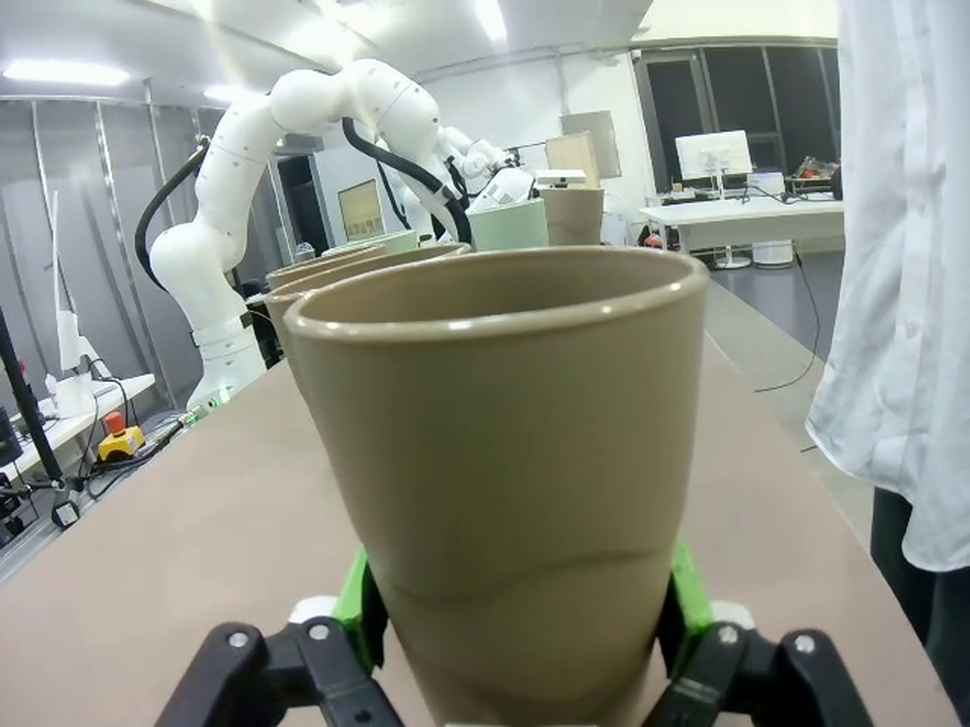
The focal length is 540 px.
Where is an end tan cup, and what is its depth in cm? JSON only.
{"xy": [503, 397], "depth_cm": 6.4}
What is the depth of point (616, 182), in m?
5.579
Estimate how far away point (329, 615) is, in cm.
9.6
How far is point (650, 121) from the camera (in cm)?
528.7
